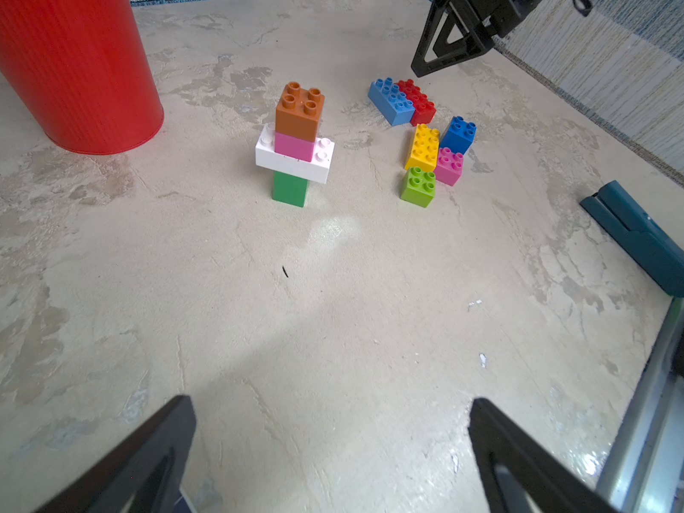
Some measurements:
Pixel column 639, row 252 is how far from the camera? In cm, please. 35.3 cm.
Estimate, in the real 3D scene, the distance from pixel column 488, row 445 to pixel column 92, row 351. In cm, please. 24.0 cm.
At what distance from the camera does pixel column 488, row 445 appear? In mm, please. 88 mm.
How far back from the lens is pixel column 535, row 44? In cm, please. 58.7 cm.
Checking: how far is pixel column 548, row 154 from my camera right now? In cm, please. 43.6 cm.
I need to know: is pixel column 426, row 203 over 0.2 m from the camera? Yes.
